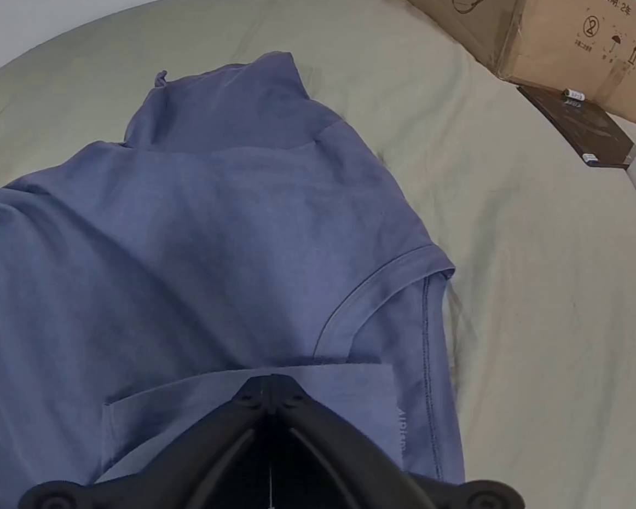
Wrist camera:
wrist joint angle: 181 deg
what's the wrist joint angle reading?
181 deg
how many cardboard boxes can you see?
There is one cardboard box.
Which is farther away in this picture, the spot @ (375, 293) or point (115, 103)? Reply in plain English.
Point (115, 103) is more distant.
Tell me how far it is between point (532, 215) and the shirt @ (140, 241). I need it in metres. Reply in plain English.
It's about 0.316 m.
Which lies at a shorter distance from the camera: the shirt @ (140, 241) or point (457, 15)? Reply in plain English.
That would be the shirt @ (140, 241).
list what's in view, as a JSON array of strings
["blue garment", "pale bed sheet or cloth", "cardboard box", "dark flat object with white bits", "black gripper"]
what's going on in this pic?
A black gripper is over a blue garment spread on a pale cloth surface, with a cardboard box and a dark flat object at the upper right.
